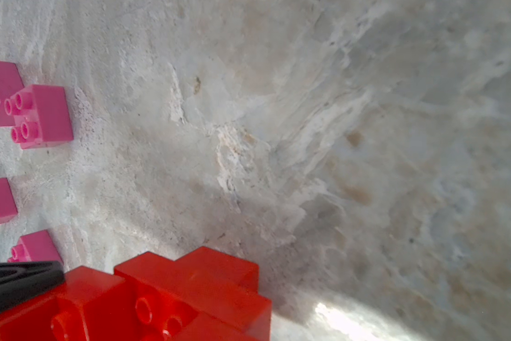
1. With the gripper opened to 0.87in, will the square pink studded plastic brick at (38, 106) fit between the fingers?
Options: Yes | No
No
2. Tell me how far into the scene the square pink studded plastic brick at (38, 106) sits, measured from the camera.
Options: 13.4in | 7.1in
7.1in
